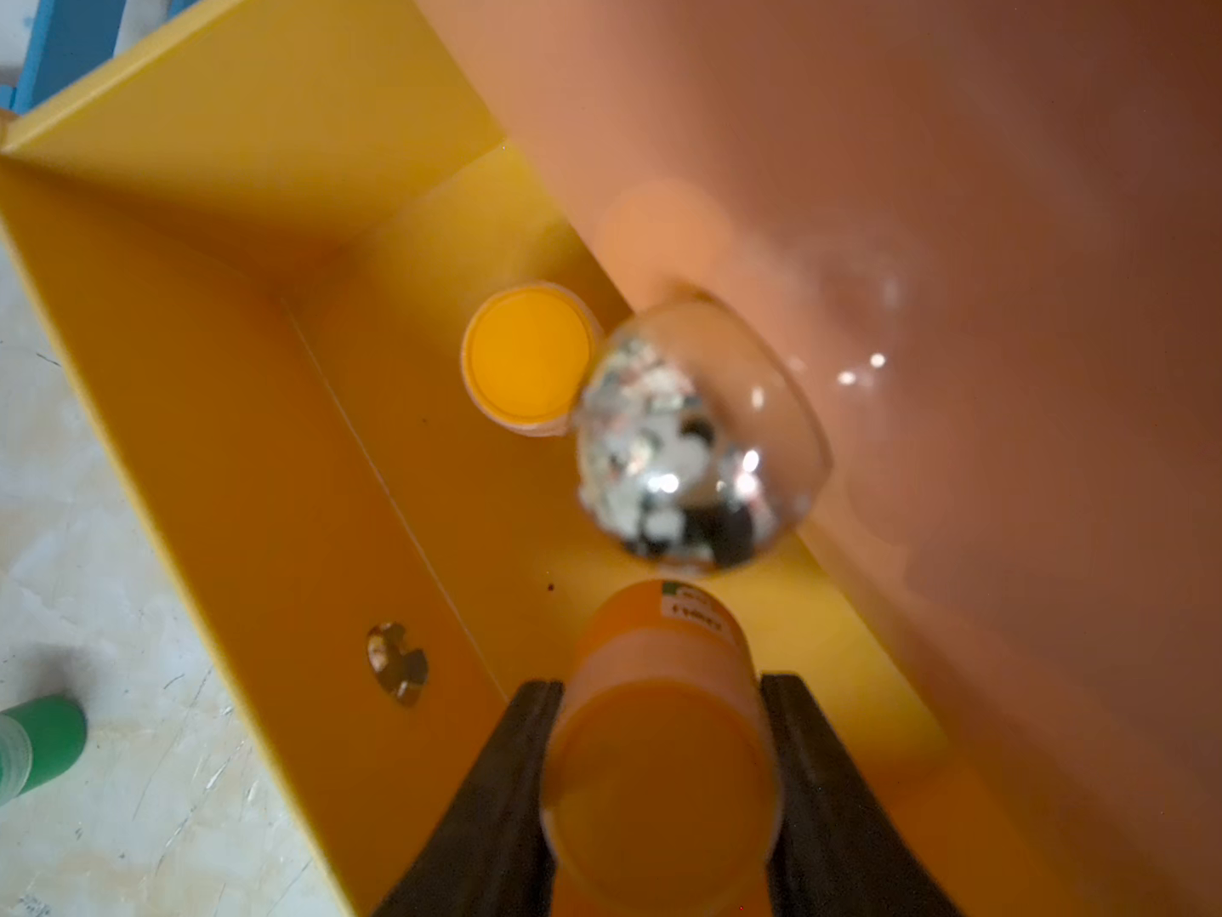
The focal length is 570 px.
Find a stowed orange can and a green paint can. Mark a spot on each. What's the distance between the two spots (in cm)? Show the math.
Stowed orange can: pixel (662, 812), depth ≈ 7.1 cm
Green paint can: pixel (10, 752), depth ≈ 22.9 cm
Gap across the image ≈ 27.3 cm
Depth gap = 22.9 - 7.1 = 15.8 cm
Distance = √(gap across the image² + depth gap²) = √(27.3² + 15.8²) = 31.5 cm
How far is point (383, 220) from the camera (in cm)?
16.8
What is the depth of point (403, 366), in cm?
16.5
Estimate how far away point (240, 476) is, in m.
0.110
